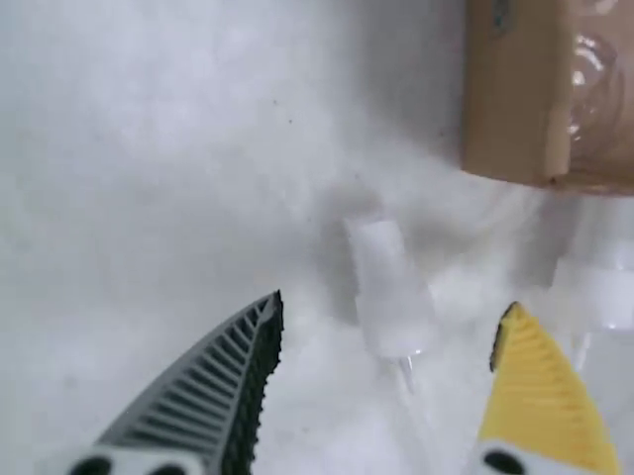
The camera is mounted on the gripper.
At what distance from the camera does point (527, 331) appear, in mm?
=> about 109 mm
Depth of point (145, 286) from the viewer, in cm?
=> about 14.5 cm
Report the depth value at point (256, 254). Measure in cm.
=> about 14.4 cm
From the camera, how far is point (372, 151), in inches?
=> about 5.5 in
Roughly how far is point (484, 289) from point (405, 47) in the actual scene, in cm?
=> about 8.2 cm
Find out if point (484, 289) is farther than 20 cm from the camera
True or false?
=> false
